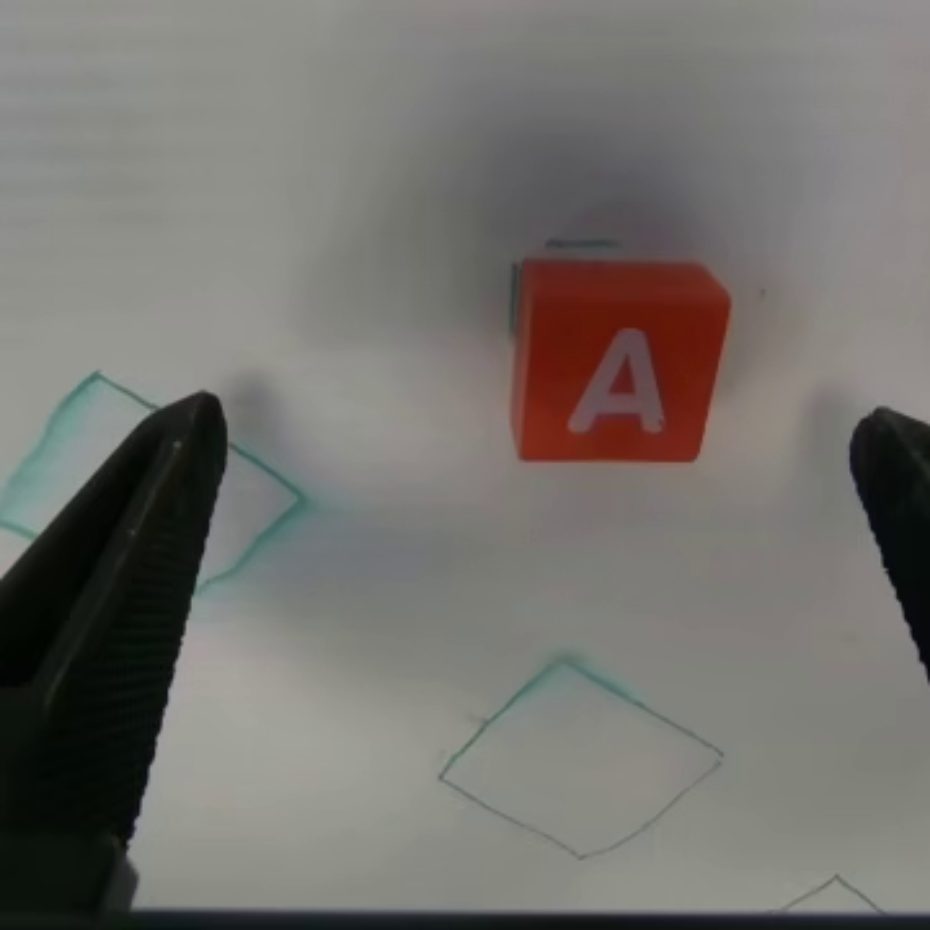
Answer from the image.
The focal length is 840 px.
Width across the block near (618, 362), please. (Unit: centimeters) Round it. 3 centimeters.
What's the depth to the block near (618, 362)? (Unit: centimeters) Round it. 13 centimeters.
